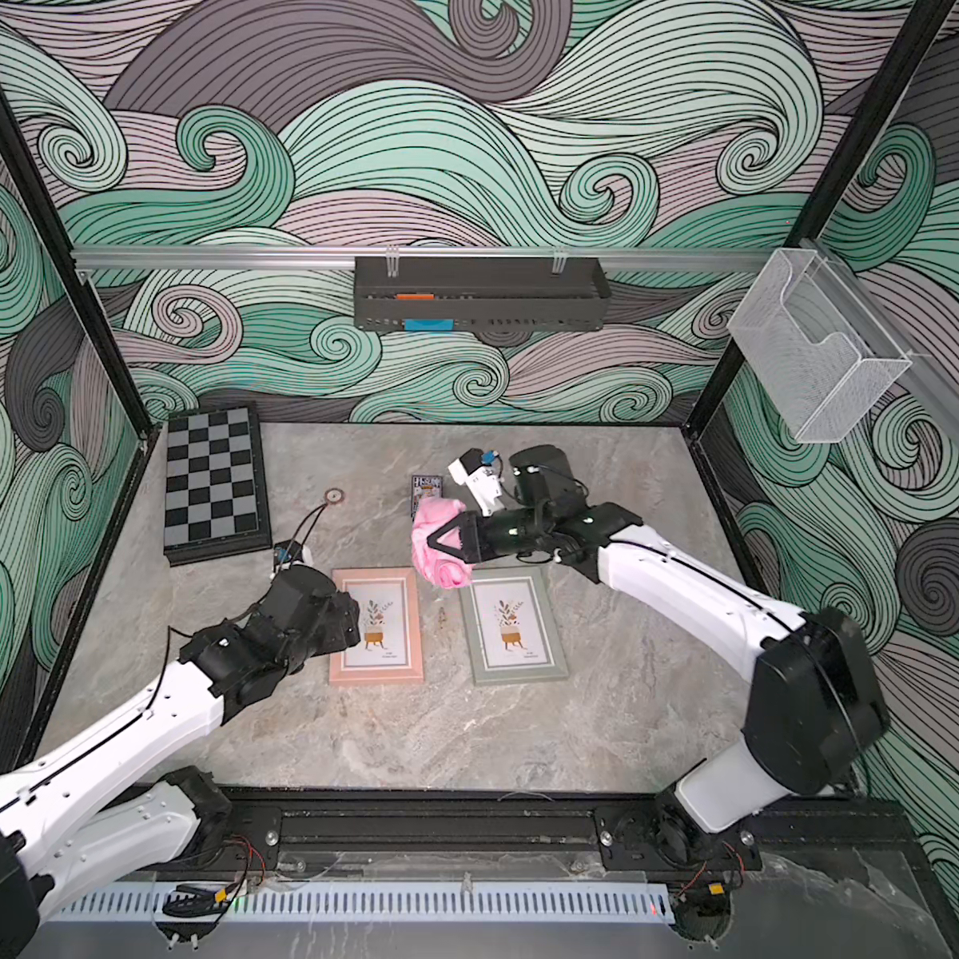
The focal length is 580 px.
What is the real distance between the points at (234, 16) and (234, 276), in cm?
37.4
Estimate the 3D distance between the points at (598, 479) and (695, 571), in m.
0.63
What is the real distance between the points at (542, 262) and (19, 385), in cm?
83.9
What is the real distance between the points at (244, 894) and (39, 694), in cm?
46.5
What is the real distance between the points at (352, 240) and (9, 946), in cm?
93.8
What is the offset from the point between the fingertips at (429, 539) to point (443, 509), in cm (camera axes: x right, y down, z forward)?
1.7, -4.4, -2.3
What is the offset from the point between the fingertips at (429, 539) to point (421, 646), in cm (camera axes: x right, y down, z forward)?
-0.7, 17.6, 8.6
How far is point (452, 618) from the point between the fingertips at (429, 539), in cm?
20.4
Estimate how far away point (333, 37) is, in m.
0.75
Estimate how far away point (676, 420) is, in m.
1.27
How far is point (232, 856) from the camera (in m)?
0.73
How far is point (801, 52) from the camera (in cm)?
76.3
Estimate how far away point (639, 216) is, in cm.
93.6
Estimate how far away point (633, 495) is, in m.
1.12
